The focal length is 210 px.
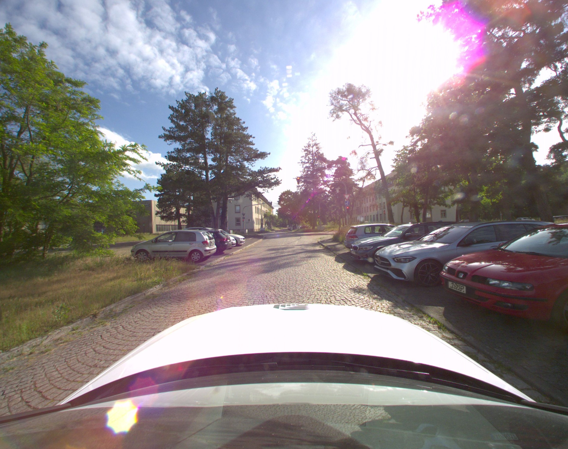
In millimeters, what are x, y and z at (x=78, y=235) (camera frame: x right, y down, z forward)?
(-7865, 441, 7991)

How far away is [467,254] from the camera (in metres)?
4.26

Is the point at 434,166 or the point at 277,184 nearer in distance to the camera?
the point at 434,166

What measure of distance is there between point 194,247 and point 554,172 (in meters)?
17.8

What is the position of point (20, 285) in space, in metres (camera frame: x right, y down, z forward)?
(-7.65, 1.75, 6.09)

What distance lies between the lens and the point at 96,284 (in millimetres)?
6154

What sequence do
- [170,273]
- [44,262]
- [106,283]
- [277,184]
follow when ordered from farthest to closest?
[277,184], [44,262], [170,273], [106,283]

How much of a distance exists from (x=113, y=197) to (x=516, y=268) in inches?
497

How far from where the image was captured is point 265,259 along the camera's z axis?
33.2 feet

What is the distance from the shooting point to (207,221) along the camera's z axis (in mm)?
53640

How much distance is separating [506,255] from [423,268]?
1.67m

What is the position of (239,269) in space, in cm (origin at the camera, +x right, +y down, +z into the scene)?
(-181, 169, 795)

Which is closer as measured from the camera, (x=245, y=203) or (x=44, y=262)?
(x=44, y=262)

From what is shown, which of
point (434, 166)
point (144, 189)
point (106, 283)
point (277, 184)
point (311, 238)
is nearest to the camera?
point (106, 283)

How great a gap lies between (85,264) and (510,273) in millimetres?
12405

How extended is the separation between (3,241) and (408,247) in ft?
53.0

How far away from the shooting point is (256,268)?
7.93 metres

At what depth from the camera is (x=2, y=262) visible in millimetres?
7739

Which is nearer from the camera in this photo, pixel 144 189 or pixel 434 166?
pixel 434 166

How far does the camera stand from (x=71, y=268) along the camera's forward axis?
7875 millimetres

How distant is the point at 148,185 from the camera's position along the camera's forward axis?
11.6 metres

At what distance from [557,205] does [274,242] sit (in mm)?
102290

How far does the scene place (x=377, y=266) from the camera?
237 inches
